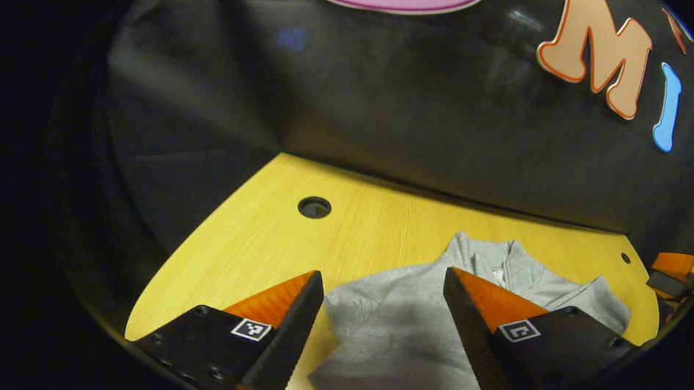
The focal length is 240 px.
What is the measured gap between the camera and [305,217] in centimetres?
34.7

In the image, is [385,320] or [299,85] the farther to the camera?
[299,85]

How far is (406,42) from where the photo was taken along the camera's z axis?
8.02 inches

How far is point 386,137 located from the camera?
0.339 m

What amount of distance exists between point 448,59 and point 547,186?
317 mm

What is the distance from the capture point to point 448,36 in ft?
0.602

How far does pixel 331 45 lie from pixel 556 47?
0.952ft

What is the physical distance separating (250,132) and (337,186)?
187mm

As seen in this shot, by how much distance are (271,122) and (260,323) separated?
1.117 feet

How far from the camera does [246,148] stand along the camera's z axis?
38.3 centimetres

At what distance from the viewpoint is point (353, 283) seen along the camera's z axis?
25.9 cm

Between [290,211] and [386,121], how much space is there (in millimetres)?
209

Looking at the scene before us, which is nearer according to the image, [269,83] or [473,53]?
[473,53]

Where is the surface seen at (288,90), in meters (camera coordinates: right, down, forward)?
(-0.091, -0.168, 0.303)

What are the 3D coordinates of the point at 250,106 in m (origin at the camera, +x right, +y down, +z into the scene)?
(-0.155, -0.149, 0.319)

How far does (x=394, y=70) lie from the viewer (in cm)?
24.6

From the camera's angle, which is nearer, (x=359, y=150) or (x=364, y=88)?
(x=364, y=88)

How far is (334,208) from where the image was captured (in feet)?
1.215

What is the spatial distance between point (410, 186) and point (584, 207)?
395 millimetres

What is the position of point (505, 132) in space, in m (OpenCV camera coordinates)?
(0.237, -0.106, 0.282)

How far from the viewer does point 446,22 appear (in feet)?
0.559
